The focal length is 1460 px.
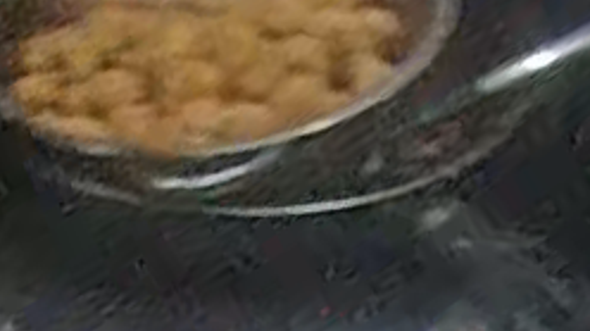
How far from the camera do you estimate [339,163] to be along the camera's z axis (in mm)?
811

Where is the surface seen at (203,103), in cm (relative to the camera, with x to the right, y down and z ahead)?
(-4.7, -3.2, 75.5)

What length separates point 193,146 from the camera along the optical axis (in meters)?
0.734

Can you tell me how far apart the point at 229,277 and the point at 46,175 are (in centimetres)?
11.0

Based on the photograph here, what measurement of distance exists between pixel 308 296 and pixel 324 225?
3.9 centimetres

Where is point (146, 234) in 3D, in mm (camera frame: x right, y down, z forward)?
(-77, 36, 756)

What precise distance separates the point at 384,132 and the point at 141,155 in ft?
0.492

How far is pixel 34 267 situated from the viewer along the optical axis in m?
0.757

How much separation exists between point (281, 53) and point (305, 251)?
116 millimetres

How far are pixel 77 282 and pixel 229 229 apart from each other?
8.5 cm

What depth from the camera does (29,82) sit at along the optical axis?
0.835 m

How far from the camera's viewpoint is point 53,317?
756 millimetres

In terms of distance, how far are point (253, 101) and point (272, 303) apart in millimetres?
108

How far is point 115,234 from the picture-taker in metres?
0.757

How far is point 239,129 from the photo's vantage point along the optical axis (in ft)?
2.412

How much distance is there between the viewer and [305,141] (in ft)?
2.655

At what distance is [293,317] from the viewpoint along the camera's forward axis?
0.758 m

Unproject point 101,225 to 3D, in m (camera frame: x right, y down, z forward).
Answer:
(-0.101, 0.031, 0.756)
